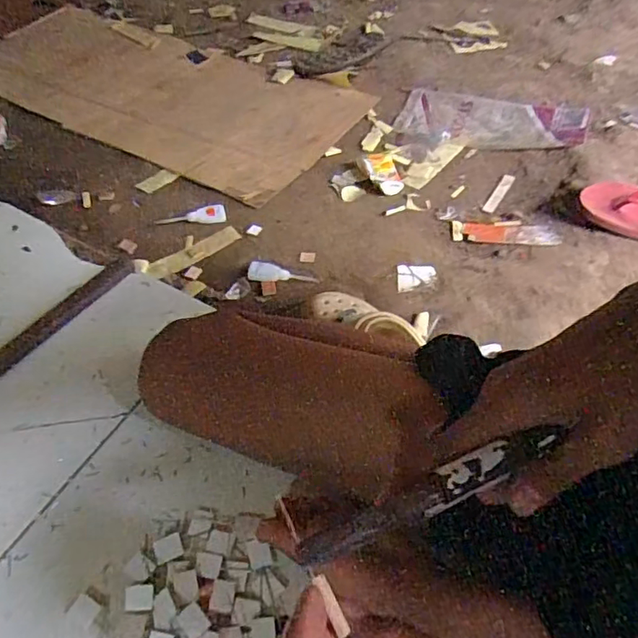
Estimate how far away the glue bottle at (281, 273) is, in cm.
84.6
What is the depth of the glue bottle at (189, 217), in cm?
94.1
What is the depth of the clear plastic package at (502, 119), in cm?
114.6
